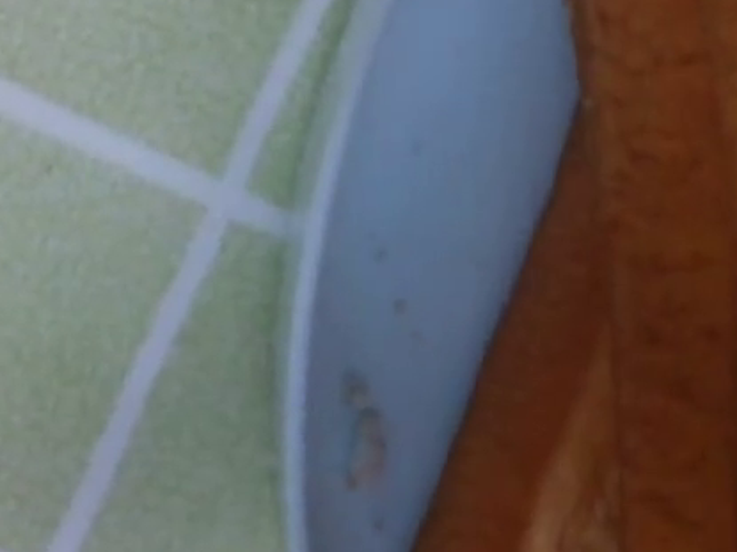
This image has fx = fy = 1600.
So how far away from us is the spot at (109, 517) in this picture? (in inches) About 6.1 in.
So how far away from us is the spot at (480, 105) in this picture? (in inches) About 6.4 in.
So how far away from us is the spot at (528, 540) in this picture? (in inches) About 6.2 in.
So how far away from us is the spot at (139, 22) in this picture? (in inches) About 5.7 in.
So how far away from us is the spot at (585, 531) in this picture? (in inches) About 6.3 in.
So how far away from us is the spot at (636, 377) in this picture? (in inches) About 5.5 in.
